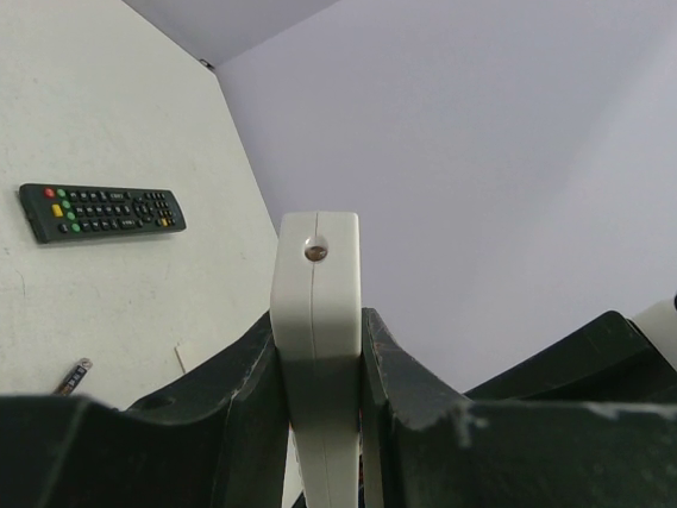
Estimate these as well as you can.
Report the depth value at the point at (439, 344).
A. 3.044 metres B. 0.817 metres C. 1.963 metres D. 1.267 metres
B
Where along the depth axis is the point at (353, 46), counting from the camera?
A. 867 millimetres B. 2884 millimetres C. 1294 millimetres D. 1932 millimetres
A
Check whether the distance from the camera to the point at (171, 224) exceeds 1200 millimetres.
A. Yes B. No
B
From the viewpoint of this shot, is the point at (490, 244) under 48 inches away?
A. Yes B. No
A
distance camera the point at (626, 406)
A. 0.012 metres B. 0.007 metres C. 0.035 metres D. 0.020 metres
C
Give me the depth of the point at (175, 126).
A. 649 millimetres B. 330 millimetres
A
